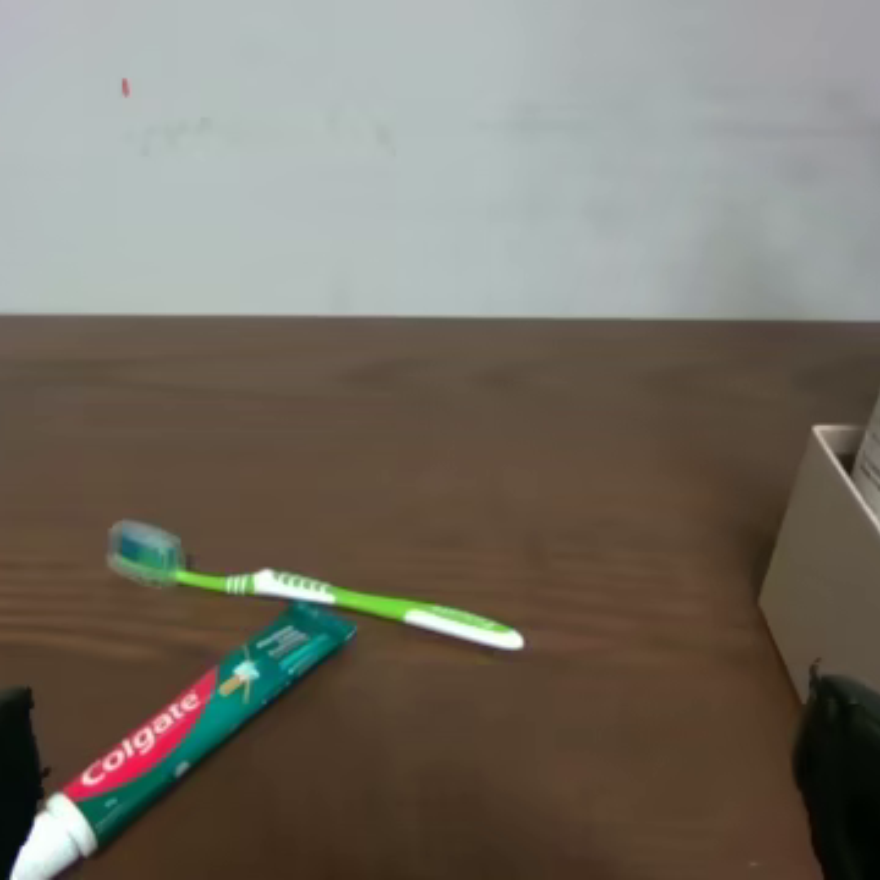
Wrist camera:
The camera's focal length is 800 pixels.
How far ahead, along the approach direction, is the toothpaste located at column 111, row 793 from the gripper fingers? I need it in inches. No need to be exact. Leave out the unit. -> 4
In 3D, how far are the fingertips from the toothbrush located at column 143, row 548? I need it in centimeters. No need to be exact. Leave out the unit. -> 29
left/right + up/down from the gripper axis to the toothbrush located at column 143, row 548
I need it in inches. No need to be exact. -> left by 5; down by 5
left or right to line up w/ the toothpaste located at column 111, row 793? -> left
